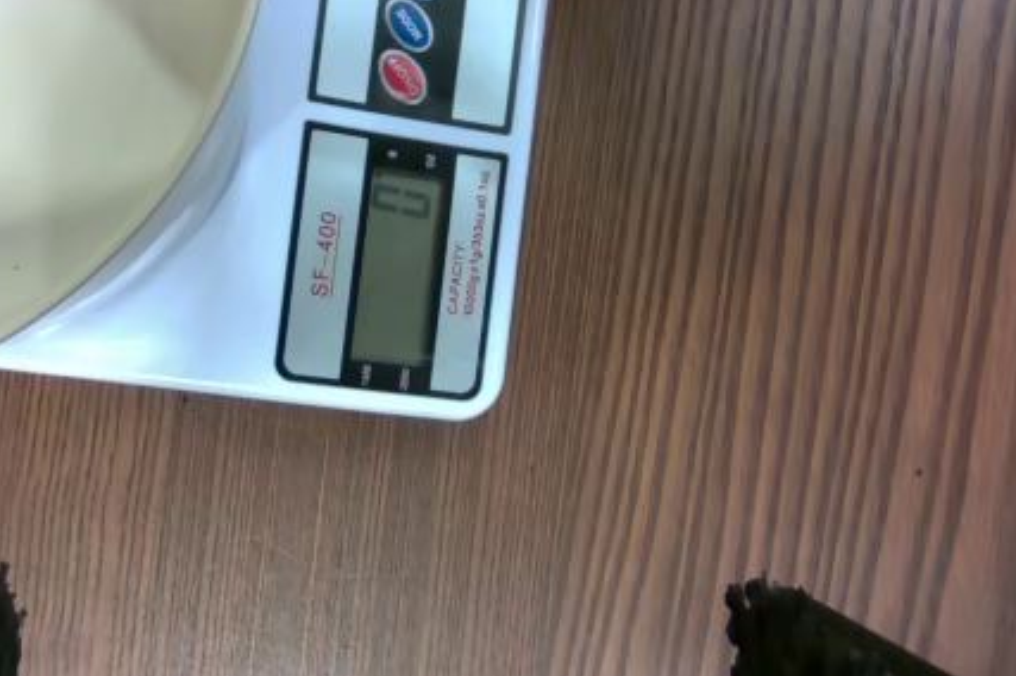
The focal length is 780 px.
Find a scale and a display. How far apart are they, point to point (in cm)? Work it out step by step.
Scale: pixel (305, 286), depth: about 20.1 cm
Display: pixel (405, 210), depth: about 20.5 cm
Gap in the image plane: about 3.3 cm
Depth gap = 20.5 - 20.1 = 0.4 cm
Straight-line distance = sqrt(gap in the image plane^2 + depth gap^2) = sqrt(3.3^2 + 0.4^2) = 3.3 cm
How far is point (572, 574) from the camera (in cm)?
22.5
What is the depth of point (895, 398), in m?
0.229
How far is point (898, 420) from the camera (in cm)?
22.9
